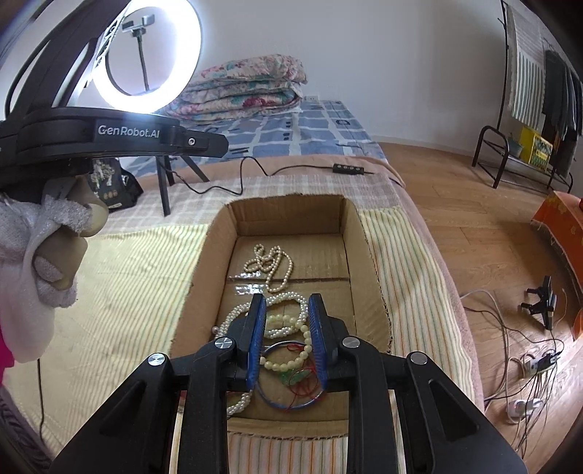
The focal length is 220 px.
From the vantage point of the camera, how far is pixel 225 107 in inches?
37.10

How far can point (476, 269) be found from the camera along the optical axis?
0.61 metres

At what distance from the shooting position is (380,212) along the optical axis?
0.34 metres

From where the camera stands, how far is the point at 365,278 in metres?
0.21

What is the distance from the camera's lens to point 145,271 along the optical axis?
300mm

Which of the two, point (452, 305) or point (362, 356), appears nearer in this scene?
point (362, 356)

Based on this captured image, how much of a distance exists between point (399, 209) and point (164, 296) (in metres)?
0.38

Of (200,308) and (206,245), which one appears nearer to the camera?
(200,308)

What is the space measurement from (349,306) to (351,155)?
446 mm

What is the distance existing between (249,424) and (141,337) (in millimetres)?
177

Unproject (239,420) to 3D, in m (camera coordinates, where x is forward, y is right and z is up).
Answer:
(0.146, -0.041, -0.154)

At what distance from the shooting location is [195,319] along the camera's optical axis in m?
0.20

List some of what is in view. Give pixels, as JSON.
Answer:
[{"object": "cream bead bracelet", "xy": [288, 359]}, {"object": "loose pearl necklace", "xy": [272, 266]}, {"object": "blue bangle", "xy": [292, 401]}]

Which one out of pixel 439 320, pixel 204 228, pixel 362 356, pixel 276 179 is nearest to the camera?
pixel 362 356

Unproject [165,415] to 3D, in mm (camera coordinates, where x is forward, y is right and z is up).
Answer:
(47, -38, -54)

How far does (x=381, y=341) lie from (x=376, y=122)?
1.64 m

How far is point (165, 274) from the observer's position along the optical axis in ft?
0.96

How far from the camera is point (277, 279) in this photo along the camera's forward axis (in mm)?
267
